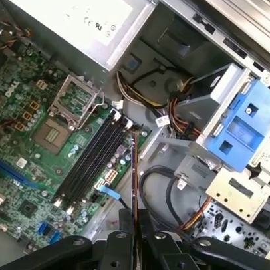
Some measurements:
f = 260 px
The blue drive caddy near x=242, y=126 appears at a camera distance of 26.1cm.
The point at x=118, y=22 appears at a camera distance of 24.6cm.
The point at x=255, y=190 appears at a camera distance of 27.1cm.
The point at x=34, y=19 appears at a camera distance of 24.1cm.
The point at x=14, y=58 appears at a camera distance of 36.2cm.
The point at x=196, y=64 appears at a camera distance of 34.2cm.
